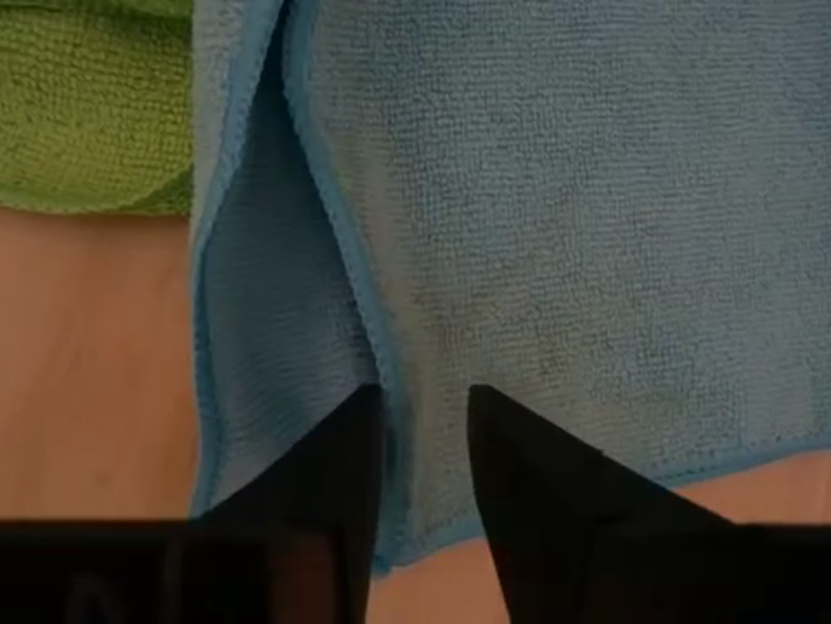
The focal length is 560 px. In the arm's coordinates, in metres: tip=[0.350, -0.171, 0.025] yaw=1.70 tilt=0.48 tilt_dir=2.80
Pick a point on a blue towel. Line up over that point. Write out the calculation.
Blue towel: at (561, 200)
Going straight down, the gripper lands at: (412, 408)
Error right in the picture ≈ 0.037 m
Error up in the picture ≈ 0.049 m
Picture right, in the arm's axes = (cos(yaw), sin(yaw)) = (cos(1.70), sin(1.70)) = (-0.129, 0.992)
Picture up, in the arm's axes = (-sin(yaw), cos(yaw)) = (-0.992, -0.129)
Move = error right · picture right + error up · picture up = 0.037 · (-0.129, 0.992) + 0.049 · (-0.992, -0.129) = (-0.053, 0.030) m
Target = tip + move = (0.350, -0.171) + (-0.053, 0.030) = (0.297, -0.141) m
Length of the move = √((-0.053)² + 0.030²) = 0.061 m
Lined up before the move (within 0.02 m)? 0.061 ≥ 0.02, so no
